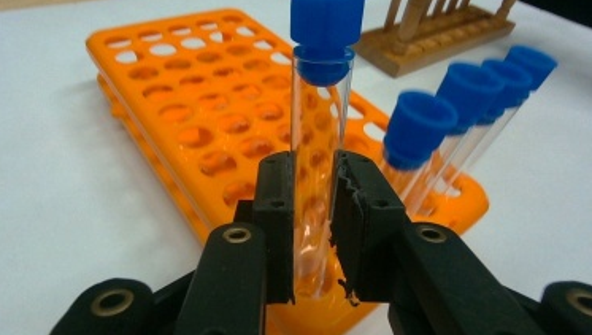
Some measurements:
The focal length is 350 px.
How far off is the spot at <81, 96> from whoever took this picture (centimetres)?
25.6
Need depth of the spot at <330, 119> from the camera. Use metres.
0.075
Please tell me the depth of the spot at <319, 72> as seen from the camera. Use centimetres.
7.0
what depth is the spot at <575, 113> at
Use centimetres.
34.3
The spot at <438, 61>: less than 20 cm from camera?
No.
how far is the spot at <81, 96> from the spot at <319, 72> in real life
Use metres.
0.254
